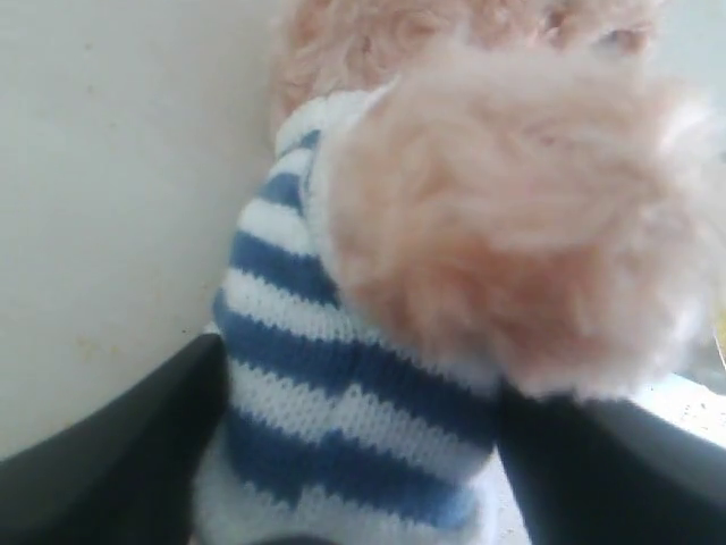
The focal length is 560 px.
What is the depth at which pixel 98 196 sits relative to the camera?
0.576 feet

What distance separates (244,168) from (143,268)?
5.1 centimetres

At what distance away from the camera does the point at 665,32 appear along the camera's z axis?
0.41m

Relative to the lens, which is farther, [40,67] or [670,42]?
[670,42]

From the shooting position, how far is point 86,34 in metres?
0.18

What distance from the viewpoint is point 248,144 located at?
8.14 inches

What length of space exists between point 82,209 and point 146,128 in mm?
34

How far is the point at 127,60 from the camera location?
0.602 feet

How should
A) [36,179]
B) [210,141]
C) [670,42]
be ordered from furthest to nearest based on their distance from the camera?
[670,42] → [210,141] → [36,179]

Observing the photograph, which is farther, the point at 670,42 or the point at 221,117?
the point at 670,42

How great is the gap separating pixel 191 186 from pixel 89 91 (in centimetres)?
4.2

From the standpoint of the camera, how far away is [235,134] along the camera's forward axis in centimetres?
20.4

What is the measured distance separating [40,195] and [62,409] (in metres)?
0.06

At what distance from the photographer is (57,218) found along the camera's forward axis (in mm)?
169

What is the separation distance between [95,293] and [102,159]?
0.04 m

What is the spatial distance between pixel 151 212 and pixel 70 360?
0.168 feet

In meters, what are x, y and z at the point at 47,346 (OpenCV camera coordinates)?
(-0.092, 0.029, 0.165)

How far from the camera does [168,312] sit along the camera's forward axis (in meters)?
0.19

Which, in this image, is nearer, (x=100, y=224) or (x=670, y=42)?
(x=100, y=224)

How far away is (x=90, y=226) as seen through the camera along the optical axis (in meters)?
0.17

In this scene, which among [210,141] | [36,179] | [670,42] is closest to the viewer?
[36,179]

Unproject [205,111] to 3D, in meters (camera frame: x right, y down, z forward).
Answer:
(-0.055, -0.048, 0.198)

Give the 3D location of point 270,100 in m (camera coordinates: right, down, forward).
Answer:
(-0.034, -0.056, 0.213)
